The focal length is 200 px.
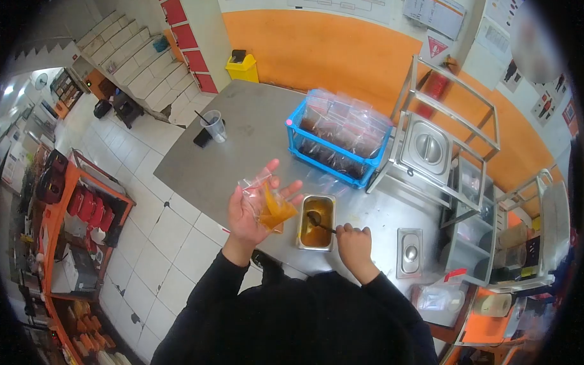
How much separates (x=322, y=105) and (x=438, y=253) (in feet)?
2.24

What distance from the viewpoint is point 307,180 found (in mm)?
703

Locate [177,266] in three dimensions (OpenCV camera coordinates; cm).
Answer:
(-95.1, 70.2, 132.0)

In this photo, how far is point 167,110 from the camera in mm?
1884

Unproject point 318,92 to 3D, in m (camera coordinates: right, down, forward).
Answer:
(0.092, -0.305, 0.609)

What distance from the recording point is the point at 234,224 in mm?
295

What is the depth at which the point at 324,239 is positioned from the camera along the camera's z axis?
0.61m

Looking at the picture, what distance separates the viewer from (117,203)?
135.3 cm

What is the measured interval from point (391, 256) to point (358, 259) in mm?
278

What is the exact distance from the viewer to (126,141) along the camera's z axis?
188.5 cm

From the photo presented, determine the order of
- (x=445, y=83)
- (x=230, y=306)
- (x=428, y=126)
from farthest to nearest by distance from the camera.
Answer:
(x=445, y=83) → (x=428, y=126) → (x=230, y=306)

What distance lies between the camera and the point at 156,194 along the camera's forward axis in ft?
5.30

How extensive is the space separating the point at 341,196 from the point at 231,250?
466 millimetres

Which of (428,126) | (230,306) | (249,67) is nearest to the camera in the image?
(230,306)

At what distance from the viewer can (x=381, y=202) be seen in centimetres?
65.5

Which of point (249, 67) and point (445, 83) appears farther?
point (249, 67)

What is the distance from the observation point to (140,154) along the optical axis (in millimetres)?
1843

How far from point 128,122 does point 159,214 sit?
165.1 centimetres

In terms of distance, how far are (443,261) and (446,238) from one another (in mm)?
94

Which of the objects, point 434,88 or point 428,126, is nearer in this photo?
point 428,126

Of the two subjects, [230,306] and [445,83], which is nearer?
[230,306]

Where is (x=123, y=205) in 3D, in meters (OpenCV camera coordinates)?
(-1.690, 0.227, 1.420)

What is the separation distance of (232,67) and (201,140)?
1410 mm
